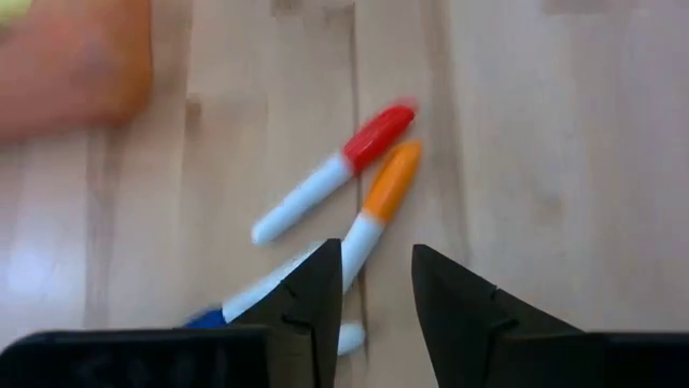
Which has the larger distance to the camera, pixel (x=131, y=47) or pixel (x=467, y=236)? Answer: Pixel (x=131, y=47)
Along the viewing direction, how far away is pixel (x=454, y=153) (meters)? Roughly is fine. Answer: About 0.15 m
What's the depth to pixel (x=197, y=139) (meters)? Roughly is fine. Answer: About 0.17 m
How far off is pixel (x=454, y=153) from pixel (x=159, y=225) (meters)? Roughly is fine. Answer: About 0.14 m
